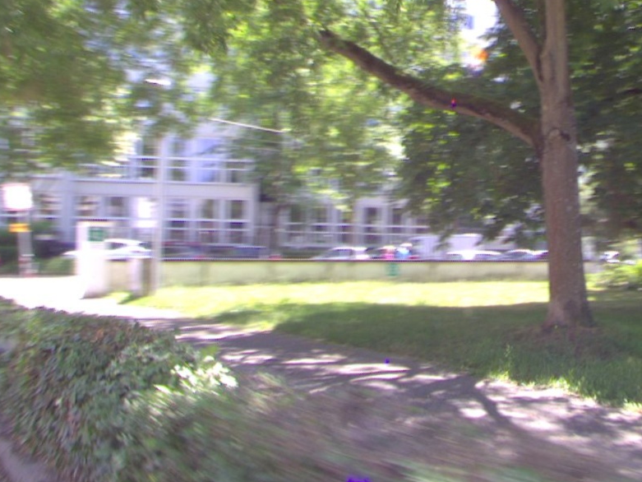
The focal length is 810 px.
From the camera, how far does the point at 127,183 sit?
170 ft

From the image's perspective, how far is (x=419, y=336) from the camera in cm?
1025

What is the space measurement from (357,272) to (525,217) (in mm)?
11061

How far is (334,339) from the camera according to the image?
10.5 m

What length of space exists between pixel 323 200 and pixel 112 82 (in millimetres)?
41142

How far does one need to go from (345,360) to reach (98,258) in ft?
43.1

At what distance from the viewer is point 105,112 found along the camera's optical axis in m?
15.1

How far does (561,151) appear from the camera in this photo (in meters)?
9.75

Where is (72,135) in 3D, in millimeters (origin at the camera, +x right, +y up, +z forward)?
(-3641, 1515, 12489)

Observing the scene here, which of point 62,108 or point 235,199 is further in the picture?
point 235,199

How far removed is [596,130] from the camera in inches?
627

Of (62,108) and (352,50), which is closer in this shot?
(352,50)

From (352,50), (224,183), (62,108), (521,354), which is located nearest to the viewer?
(521,354)

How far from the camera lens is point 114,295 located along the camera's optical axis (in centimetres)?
1999

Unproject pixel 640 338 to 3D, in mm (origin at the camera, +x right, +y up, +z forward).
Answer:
(3918, -1155, 9541)

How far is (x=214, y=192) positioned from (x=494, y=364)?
148 feet

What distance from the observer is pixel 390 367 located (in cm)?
827

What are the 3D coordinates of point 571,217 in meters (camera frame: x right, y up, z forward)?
(3.12, 0.28, 9.75)

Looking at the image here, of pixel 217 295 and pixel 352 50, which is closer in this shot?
pixel 352 50

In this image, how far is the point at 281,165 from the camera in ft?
146

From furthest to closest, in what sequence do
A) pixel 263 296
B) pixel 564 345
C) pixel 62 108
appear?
pixel 263 296
pixel 62 108
pixel 564 345

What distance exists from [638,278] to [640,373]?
58.7 ft

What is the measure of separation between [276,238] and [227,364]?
3781 centimetres
